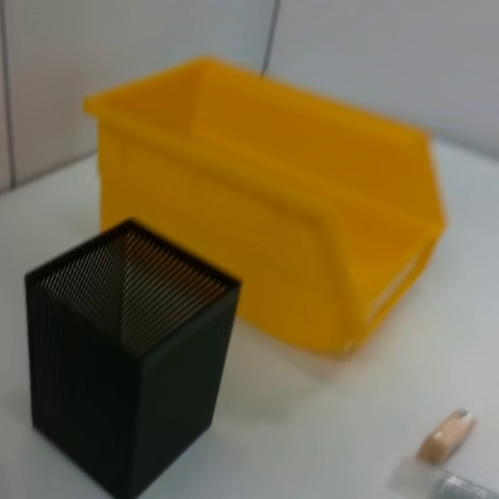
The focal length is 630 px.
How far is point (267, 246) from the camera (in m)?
0.380
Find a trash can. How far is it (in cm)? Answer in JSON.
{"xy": [270, 218], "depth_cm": 36.7}
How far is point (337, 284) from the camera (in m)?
0.357
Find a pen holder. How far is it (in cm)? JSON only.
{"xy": [129, 385], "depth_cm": 26.1}
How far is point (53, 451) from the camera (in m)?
0.334
